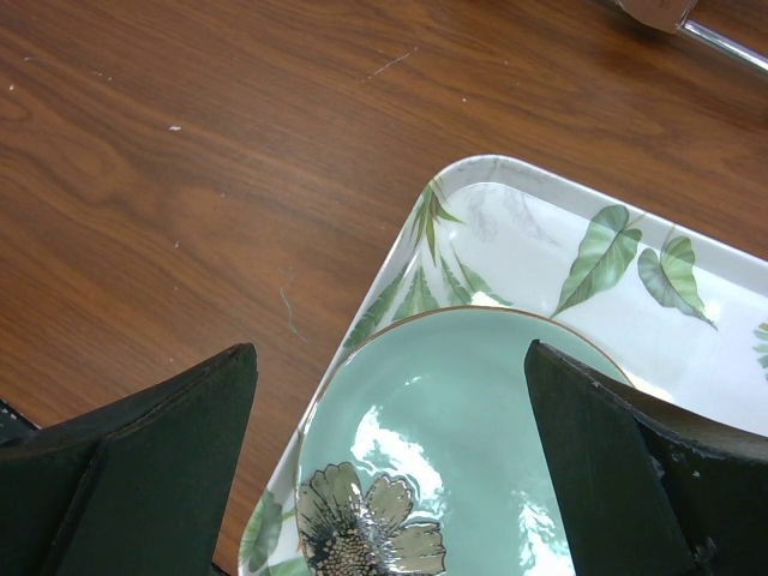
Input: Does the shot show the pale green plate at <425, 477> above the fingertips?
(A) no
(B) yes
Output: (A)
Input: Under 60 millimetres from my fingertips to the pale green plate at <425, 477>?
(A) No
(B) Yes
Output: (A)
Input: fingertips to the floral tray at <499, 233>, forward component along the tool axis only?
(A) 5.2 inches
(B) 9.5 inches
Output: (A)
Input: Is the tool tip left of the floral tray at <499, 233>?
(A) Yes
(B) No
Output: (A)
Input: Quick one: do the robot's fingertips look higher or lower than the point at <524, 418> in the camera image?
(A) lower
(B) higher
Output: (B)
